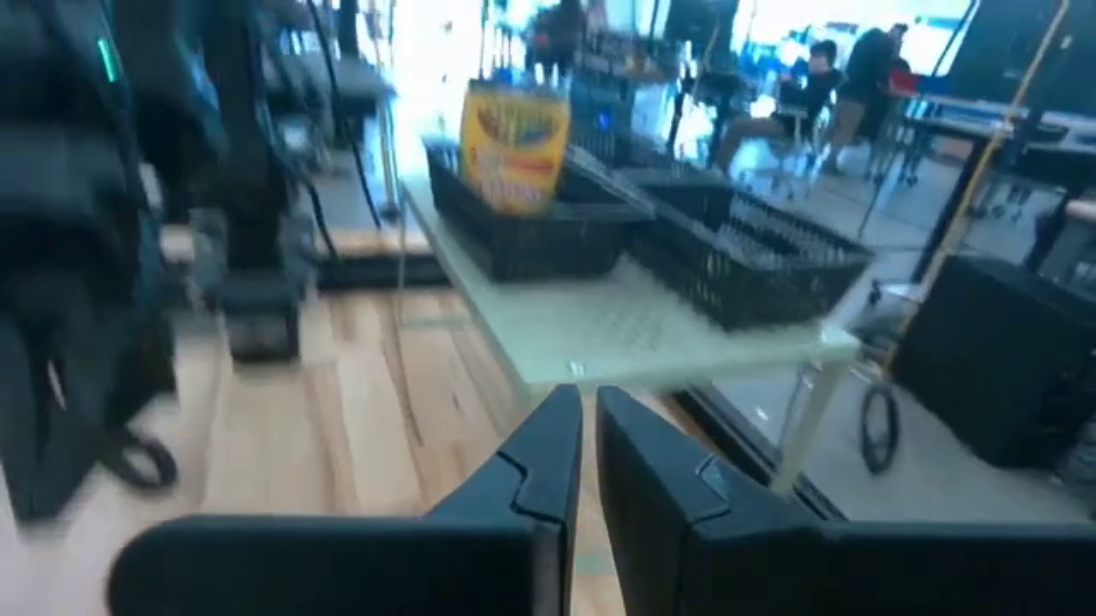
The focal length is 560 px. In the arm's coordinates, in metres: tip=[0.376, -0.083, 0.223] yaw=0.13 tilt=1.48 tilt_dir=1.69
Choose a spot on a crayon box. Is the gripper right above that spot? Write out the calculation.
Crayon box: pixel (512, 141)
Going straight down, the gripper lands: below the picture
Offset right in the picture ≈ -0.034 m
Offset up in the picture ≈ 0.311 m
Picture right, in the arm's axes = (cos(yaw), sin(yaw)) = (cos(0.13), sin(0.13)) = (0.992, 0.130)
Picture up, in the arm's axes = (-sin(yaw), cos(yaw)) = (-0.130, 0.992)
Move = offset right × picture right + offset up × picture up = -0.034 × (0.992, 0.130) + 0.311 × (-0.130, 0.992) = (-0.074, 0.304) m
New position = tip + move = (0.376, -0.083) + (-0.074, 0.304) = (0.302, 0.221) m
Length of the move = √((-0.074)² + 0.304²) = 0.313 m
Lined up (within 0.02 m)? 0.313 ≥ 0.02, so no
